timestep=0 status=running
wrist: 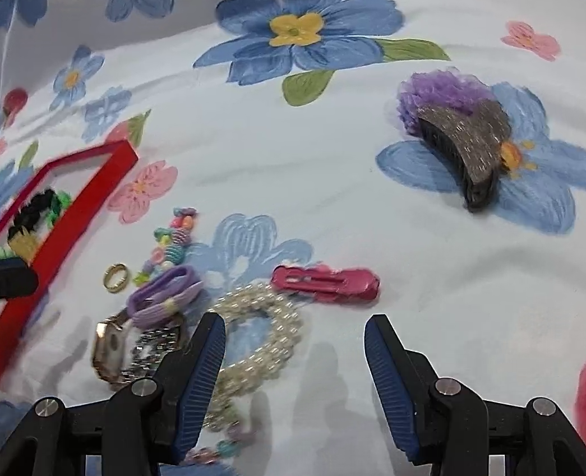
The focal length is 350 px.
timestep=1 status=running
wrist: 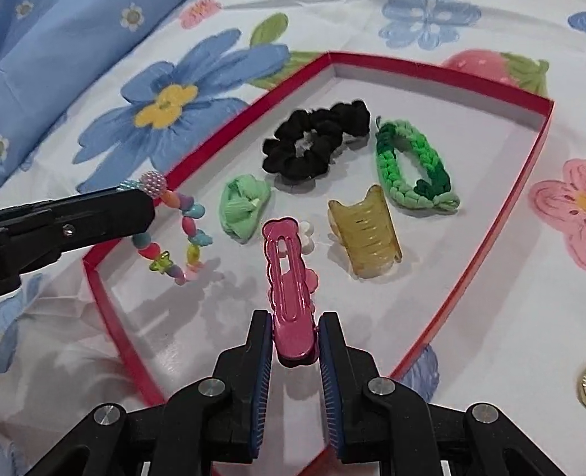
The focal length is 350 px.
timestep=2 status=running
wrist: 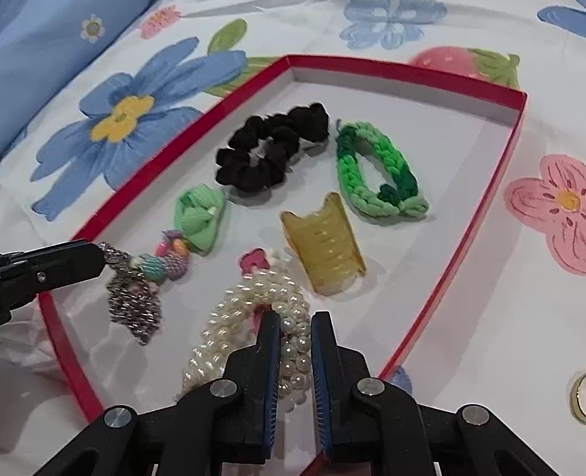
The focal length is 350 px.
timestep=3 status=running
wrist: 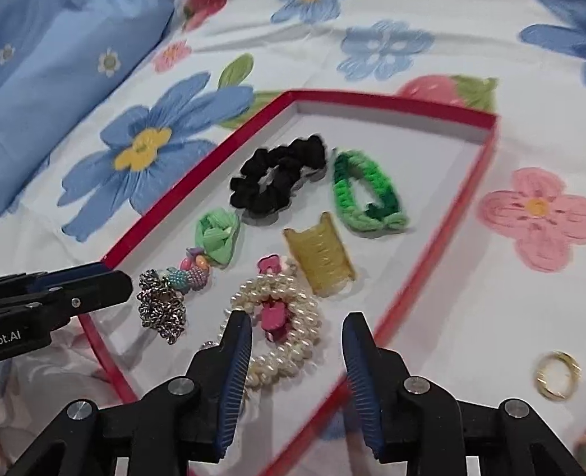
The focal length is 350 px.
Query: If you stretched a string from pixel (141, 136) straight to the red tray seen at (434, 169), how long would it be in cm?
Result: 35.4
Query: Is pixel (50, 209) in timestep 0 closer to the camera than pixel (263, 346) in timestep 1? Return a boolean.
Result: False
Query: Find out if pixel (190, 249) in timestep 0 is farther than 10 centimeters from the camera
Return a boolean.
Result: True
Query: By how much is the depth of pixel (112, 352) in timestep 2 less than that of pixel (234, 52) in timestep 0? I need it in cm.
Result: 24.6
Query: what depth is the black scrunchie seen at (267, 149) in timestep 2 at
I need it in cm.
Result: 21.7
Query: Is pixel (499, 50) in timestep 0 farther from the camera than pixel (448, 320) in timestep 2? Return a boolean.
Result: True
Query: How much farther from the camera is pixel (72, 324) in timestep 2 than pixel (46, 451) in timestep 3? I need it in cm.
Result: 14.1
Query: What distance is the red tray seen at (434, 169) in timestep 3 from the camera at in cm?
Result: 22.7
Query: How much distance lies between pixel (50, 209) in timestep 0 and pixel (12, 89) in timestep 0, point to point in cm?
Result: 49.8
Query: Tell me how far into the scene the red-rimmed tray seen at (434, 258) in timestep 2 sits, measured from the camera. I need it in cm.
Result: 15.5
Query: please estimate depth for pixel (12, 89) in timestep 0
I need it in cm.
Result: 54.3
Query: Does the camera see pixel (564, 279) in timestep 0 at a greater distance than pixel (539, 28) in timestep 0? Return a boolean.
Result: False
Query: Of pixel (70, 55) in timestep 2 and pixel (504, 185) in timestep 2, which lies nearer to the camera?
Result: pixel (504, 185) in timestep 2
